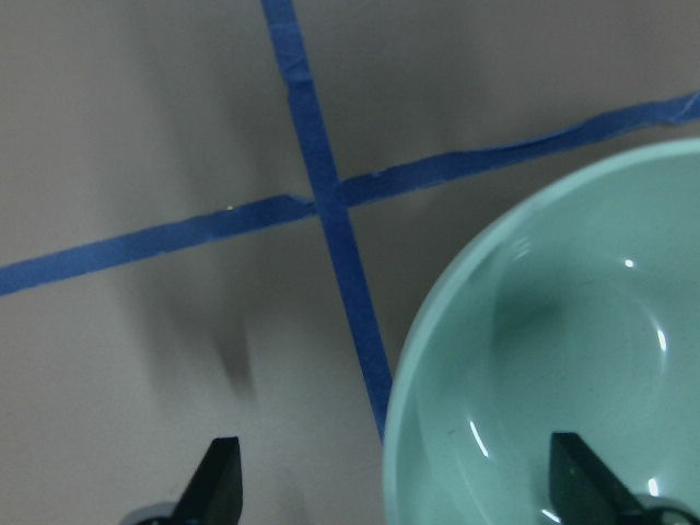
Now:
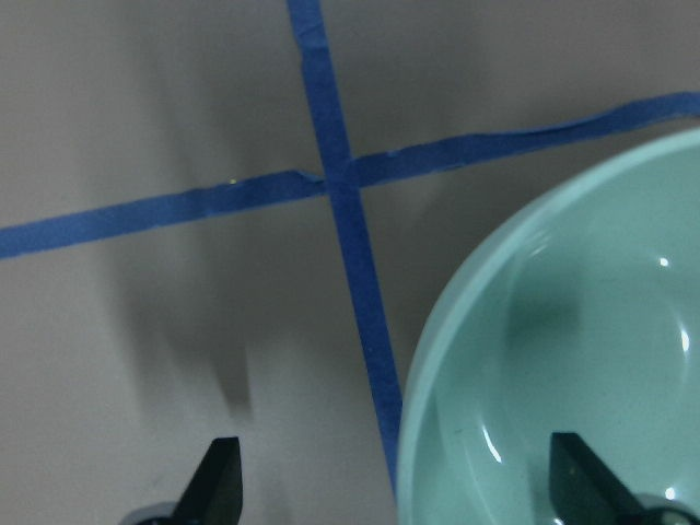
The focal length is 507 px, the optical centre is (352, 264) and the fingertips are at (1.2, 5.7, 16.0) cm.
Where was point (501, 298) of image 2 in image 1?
[485, 301]
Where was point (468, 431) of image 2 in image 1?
[460, 431]
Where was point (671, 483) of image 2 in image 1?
[655, 473]
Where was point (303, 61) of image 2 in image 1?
[289, 94]
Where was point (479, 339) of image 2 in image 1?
[466, 343]
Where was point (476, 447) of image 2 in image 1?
[467, 447]
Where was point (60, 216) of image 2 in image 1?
[73, 247]
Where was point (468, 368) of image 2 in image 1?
[456, 370]
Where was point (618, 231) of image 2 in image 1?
[593, 237]
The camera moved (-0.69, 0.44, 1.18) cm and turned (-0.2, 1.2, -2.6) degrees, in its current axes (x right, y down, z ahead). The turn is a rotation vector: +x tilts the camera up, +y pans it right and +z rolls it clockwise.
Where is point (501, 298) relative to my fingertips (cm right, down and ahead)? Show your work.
In image 1: (485, 301)
Lens distortion: small
Corrected for the turn = (485, 301) rotated by (0.2, -1.2, 2.6) degrees = (472, 305)
Shift in x = 472 - 501 = -29 px
Pixels from centre = 472 - 352 = 120 px
Depth = (focal length * move right - pixels from centre * move ahead) / shift = (507 * (-0.69) - 120 * 1.18) / (-29) = (-349.83 - 141.6) / (-29) = -491.43 / (-29) = 16.9 cm
Right of the camera = (x - centre x) * depth / focal length = (501 - 352) * 16.9 / 507 = 5.0 cm
Down from the camera = (y - centre y) * depth / focal length = (298 - 264) * 16.9 / 507 = 1.1 cm
Offset = (right, down, depth) - fingertips = (5.0, 1.1, 16.9) - (1.2, 5.7, 16.0) = (3.8, -4.6, 0.9) cm
Would the fingertips close on that exact spot? no
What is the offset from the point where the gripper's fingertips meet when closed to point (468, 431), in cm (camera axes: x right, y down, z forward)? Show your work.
In image 1: (460, 431)
Lens distortion: small
Corrected for the turn = (460, 431) rotated by (0.2, -1.2, 2.6) degrees = (441, 433)
Shift in x = 441 - 468 = -27 px
Pixels from centre = 441 - 352 = 89 px
Depth = (focal length * move right - pixels from centre * move ahead) / shift = (507 * (-0.69) - 89 * 1.18) / (-27) = (-349.83 - 105.02) / (-27) = -454.85 / (-27) = 16.8 cm
Right of the camera = (x - centre x) * depth / focal length = (468 - 352) * 16.8 / 507 = 3.8 cm
Down from the camera = (y - centre y) * depth / focal length = (431 - 264) * 16.8 / 507 = 5.5 cm
Offset = (right, down, depth) - fingertips = (3.8, 5.5, 16.8) - (1.2, 5.7, 16.0) = (2.6, -0.2, 0.8) cm
Would the fingertips close on that exact spot? maybe
